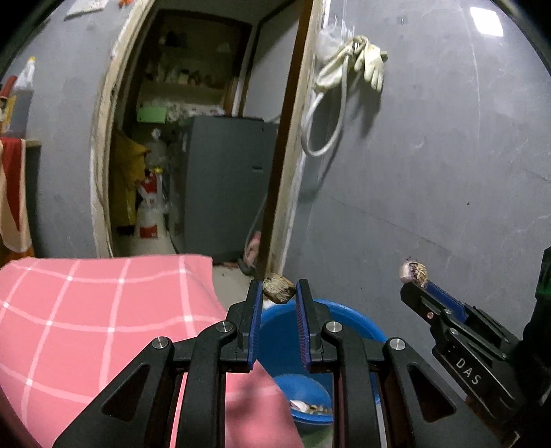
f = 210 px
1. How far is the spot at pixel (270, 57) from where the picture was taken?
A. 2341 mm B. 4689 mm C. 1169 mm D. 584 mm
C
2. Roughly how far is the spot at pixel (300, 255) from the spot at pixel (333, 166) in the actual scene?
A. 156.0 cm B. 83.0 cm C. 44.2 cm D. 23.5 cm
C
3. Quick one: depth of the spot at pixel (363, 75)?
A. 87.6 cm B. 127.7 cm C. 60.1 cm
C
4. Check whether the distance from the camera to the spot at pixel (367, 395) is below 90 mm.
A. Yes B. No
A
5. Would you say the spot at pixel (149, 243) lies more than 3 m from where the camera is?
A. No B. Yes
A
